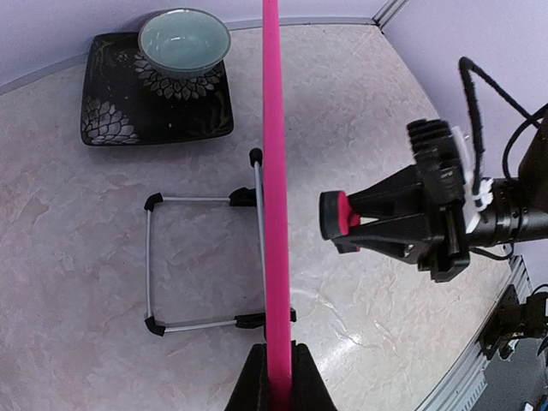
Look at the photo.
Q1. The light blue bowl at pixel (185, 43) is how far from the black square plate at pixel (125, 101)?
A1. I get 11.6 cm.

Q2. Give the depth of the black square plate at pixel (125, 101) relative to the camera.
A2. 34.4 cm from the camera.

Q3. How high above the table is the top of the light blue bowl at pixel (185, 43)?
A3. Its top is 7.3 cm up.

